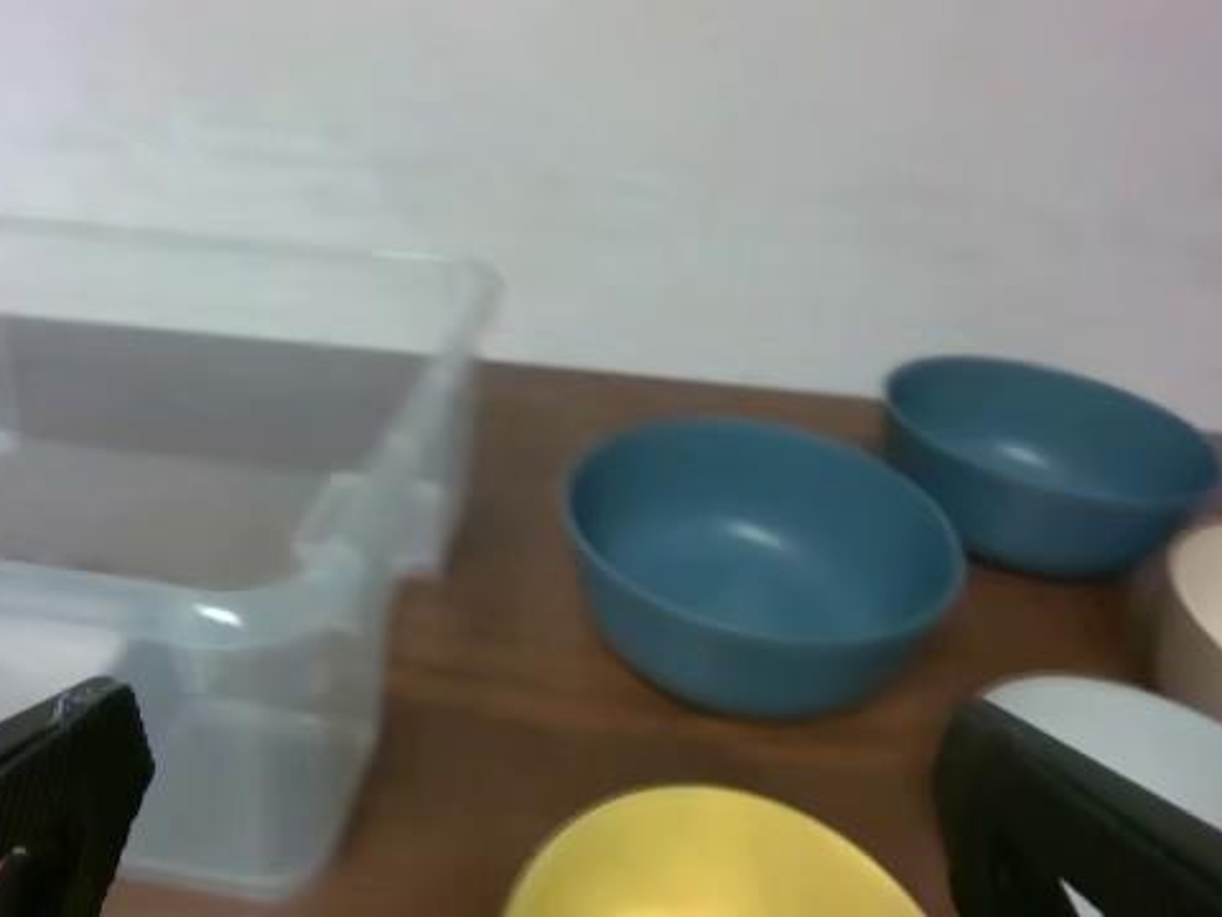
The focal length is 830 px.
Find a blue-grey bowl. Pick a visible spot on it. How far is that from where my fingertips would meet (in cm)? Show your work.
Where the fingertips would meet: at (525, 758), depth ≈ 9.5 cm
Blue-grey bowl: at (770, 556), depth ≈ 42.4 cm
Ahead = object depth - fingertip depth = 42.4 - 9.5 = 32.9 cm
Right of the fingertips ≈ 12.5 cm
Down from the fingertips ≈ 1.7 cm
Total distance = √(ahead² + right² + down²) = √(32.9² + 12.5² + 1.7²) = 35.2 cm
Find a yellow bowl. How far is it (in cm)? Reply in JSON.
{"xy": [678, 852], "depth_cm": 25.4}
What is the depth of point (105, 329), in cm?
46.1
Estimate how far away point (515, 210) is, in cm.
57.0
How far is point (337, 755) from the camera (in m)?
0.261
